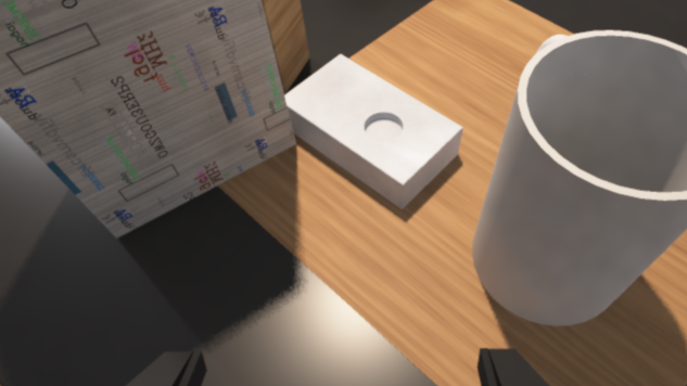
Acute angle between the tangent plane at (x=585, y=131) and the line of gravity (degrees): 0
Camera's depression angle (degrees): 54
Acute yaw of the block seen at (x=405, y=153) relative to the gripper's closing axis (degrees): 41
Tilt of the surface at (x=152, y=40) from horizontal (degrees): 90
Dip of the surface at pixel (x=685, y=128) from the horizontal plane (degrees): 90
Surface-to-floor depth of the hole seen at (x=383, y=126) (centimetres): 0.5
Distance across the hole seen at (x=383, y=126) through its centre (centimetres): 2.4
